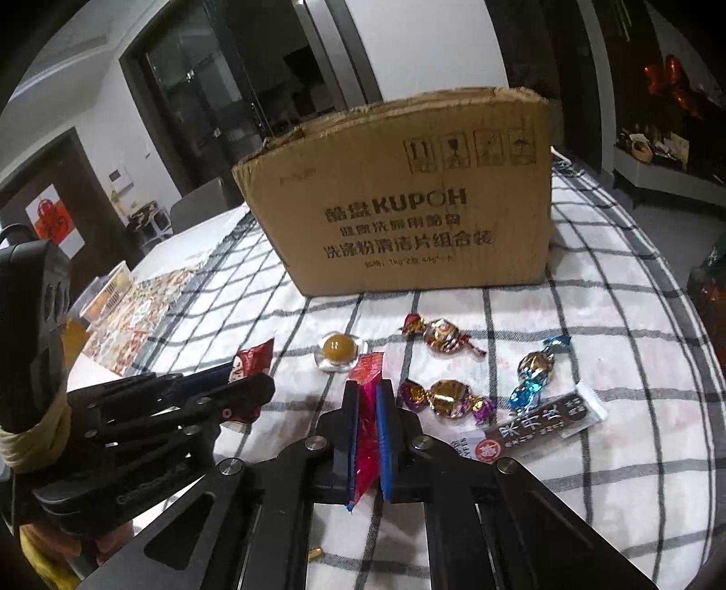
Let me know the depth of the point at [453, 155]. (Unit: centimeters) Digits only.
14.5
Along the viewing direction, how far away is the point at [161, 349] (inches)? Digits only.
12.9
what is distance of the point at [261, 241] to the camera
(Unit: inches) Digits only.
17.9
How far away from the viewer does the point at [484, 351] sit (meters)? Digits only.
0.182
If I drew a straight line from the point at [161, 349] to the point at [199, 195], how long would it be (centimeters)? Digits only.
72.0
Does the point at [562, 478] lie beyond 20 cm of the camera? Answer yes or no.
No.
